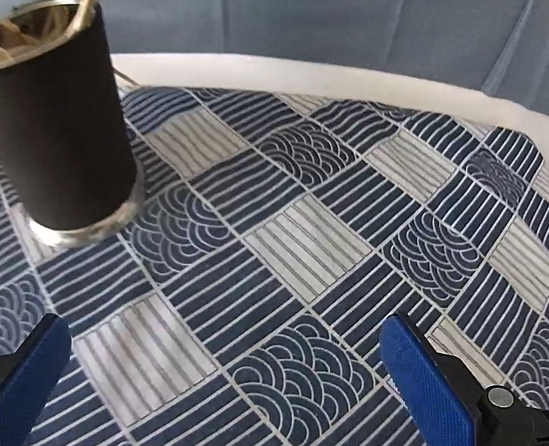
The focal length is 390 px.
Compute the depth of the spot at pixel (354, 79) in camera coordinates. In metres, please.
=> roughly 0.438 m
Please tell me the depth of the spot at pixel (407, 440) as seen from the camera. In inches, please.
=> roughly 8.3 in
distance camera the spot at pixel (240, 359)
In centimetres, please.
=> roughly 23.8 cm
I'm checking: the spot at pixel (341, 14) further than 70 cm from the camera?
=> no
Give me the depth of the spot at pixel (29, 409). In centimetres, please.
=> roughly 7.3 cm
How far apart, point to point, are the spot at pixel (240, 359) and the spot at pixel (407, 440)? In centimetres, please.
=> roughly 12.5 cm
